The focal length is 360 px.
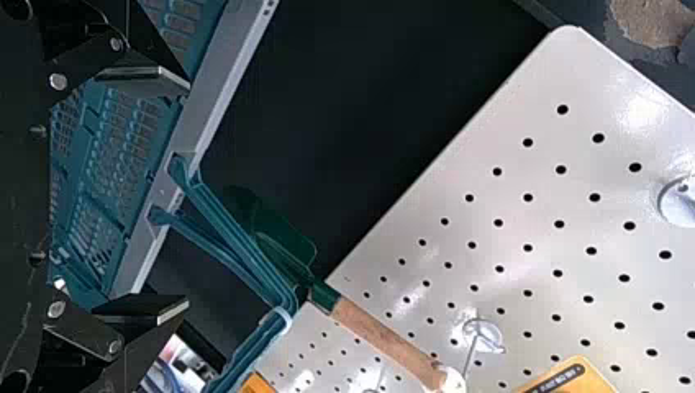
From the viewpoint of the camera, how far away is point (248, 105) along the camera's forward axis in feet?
1.233

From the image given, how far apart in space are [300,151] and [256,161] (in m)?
0.064

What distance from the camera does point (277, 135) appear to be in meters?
0.372

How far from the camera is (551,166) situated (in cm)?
24.5

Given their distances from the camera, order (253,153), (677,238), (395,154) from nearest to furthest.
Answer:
(677,238) → (395,154) → (253,153)

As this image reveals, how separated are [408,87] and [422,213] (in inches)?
4.16

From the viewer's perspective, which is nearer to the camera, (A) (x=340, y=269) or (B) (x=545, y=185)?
(B) (x=545, y=185)

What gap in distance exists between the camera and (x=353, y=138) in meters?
0.332

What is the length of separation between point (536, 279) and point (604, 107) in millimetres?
134

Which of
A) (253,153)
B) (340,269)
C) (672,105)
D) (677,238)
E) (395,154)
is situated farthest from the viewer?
(253,153)

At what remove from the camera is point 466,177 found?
0.894ft

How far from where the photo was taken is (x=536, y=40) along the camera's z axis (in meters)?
0.242

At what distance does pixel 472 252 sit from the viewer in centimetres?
29.1

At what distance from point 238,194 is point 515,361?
277 millimetres

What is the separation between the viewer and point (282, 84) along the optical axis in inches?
13.65

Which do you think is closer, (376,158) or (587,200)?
(587,200)

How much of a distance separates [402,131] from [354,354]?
0.820ft

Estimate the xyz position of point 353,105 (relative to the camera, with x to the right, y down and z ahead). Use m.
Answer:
(0.005, -0.081, 0.321)

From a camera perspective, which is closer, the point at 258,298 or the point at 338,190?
the point at 338,190

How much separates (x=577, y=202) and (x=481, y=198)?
6.4 cm

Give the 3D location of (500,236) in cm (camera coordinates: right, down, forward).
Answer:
(12.0, 3.3, 27.7)

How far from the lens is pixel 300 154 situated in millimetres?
368

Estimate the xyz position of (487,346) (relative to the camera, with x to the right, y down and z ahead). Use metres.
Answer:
(0.124, 0.134, 0.312)
